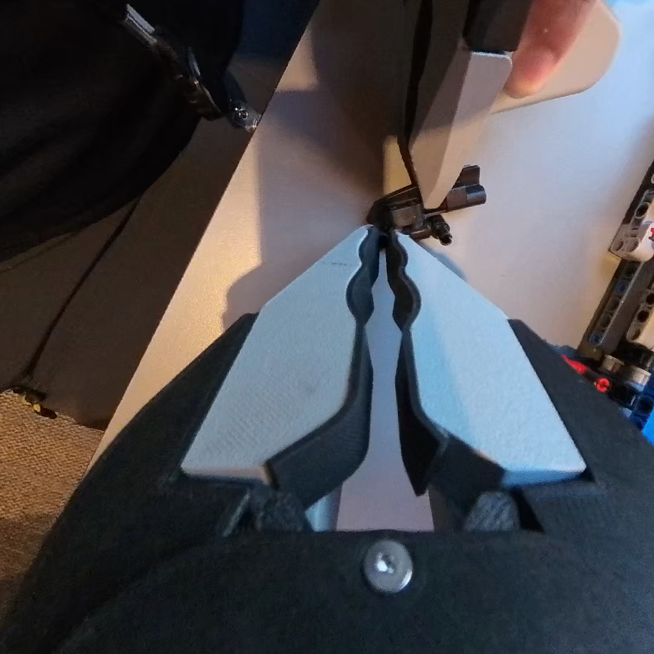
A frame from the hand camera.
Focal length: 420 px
Operator: camera to the point at (x=223, y=279) distance pls
[millimeters]
Robot: 163 millimeters
Operator: camera to the point at (x=443, y=246) distance pls
[millimeters]
Robot: 162 millimeters
Operator: camera to the point at (x=83, y=471) distance pls
[millimeters]
Robot: 925 millimeters
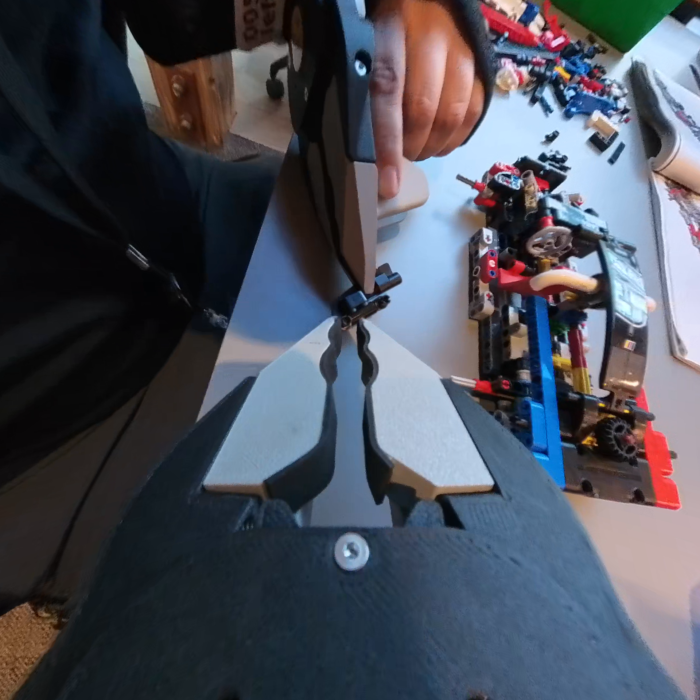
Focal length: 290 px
Operator: camera to the point at (x=389, y=34) distance pls
[millimeters]
Robot: 144 millimeters
Operator: camera to the point at (x=256, y=599) distance pls
[millimeters]
Robot: 44 millimeters
Operator: camera to the point at (x=42, y=597) distance pls
[millimeters]
Robot: 207 millimeters
